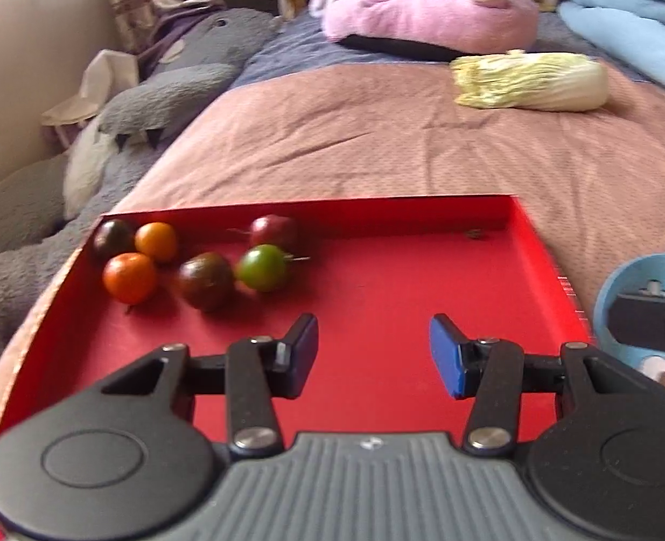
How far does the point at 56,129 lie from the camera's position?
981mm

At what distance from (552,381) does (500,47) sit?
556 mm

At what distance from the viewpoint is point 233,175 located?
1.198 ft

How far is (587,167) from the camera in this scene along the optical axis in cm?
34.5

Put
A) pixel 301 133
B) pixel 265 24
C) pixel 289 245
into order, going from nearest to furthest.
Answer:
pixel 289 245 → pixel 301 133 → pixel 265 24

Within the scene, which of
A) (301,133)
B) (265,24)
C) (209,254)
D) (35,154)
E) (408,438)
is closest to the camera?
(408,438)

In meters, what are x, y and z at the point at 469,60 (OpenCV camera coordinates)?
(0.177, -0.273, 0.450)

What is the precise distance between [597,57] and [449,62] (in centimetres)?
39.9

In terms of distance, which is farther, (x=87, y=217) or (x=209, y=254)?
(x=87, y=217)

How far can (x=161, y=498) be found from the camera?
5.0 cm

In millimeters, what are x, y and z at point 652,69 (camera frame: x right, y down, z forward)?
(546, -333, 457)

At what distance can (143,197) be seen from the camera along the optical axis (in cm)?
35.9

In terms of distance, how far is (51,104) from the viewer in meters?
0.977

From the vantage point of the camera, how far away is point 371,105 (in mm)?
451

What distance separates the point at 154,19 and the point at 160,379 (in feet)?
5.024

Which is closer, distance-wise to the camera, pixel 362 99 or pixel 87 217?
pixel 362 99

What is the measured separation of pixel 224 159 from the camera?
1.265 feet

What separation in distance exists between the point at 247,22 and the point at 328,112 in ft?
3.179

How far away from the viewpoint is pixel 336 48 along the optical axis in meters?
0.614

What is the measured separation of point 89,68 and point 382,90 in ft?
2.955

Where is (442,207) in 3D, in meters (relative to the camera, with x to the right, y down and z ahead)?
(0.082, -0.047, 0.289)

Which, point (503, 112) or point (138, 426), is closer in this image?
point (138, 426)

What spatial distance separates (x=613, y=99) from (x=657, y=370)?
0.429m
